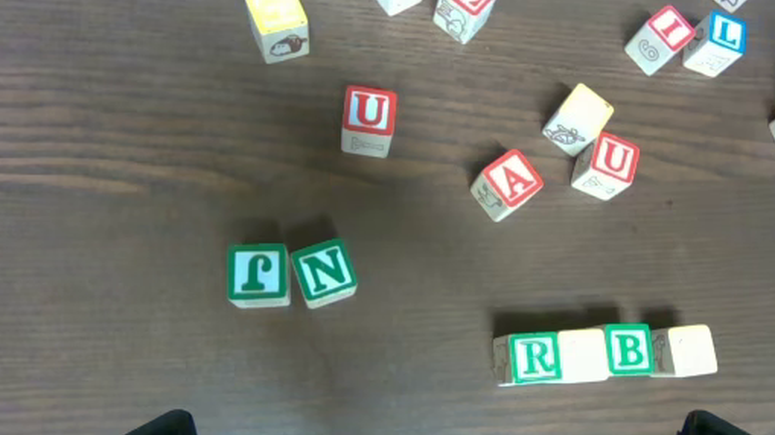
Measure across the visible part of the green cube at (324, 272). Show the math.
Actual size ≈ 2.9 cm
Edges: (298, 282), (350, 264)
Size in the image = √((350 - 298)² + (282 - 264)²) = 55 px
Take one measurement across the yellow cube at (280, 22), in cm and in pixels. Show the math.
Actual size ≈ 3.2 cm
Edges: (254, 29), (305, 17)
Size in the image = √((305 - 254)² + (29 - 17)²) = 52 px
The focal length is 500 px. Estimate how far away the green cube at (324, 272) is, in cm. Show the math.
Depth = focal length × actual size / size in the image = 500 × 2.9 / 55 = 26.4 cm
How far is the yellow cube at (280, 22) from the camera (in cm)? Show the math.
Depth = focal length × actual size / size in the image = 500 × 3.2 / 52 = 30.8 cm
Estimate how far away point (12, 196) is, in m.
0.27
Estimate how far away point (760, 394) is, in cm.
34.0
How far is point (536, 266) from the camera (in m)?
0.33
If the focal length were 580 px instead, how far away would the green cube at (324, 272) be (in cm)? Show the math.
Depth = focal length × actual size / size in the image = 580 × 2.9 / 55 = 30.6 cm
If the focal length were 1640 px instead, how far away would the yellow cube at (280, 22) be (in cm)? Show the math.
Depth = focal length × actual size / size in the image = 1640 × 3.2 / 52 = 100.9 cm
